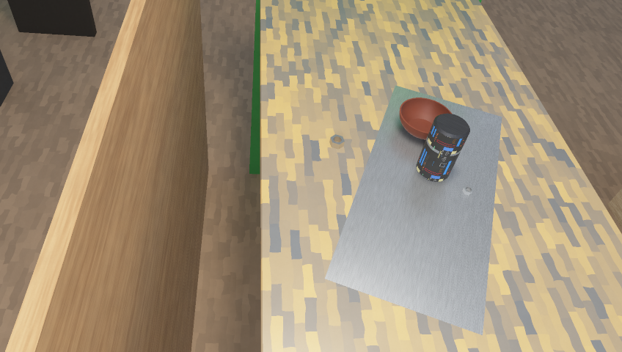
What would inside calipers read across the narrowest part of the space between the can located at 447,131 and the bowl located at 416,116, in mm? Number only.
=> 29
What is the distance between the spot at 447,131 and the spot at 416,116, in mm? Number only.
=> 210
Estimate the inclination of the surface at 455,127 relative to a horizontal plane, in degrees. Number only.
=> 0
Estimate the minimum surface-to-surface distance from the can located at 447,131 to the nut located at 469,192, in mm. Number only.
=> 36
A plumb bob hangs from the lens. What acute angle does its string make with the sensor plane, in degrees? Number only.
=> 47
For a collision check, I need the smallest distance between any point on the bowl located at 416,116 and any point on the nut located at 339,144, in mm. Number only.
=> 129
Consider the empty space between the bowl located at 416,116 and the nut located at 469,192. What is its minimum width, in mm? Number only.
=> 117
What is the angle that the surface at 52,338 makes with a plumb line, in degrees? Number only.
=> 0
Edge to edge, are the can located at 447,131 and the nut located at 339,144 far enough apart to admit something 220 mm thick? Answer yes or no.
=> no
